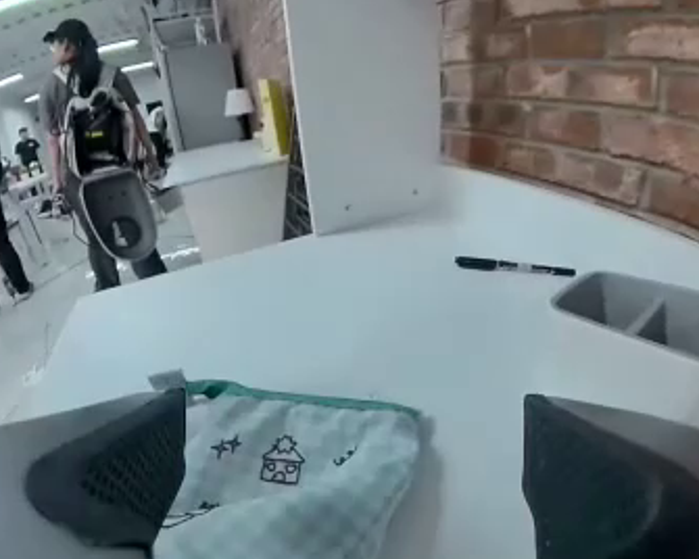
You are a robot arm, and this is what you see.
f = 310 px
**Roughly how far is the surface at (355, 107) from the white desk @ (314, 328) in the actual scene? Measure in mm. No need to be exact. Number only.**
310

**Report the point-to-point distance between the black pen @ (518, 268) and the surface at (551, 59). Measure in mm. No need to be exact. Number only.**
290

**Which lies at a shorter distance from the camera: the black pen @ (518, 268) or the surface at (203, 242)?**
black pen @ (518, 268)

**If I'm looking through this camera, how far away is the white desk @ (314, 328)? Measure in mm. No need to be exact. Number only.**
294

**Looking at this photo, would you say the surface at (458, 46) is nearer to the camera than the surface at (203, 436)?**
No

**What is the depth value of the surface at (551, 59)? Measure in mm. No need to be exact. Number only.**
317

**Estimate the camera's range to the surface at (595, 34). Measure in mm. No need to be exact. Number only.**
251

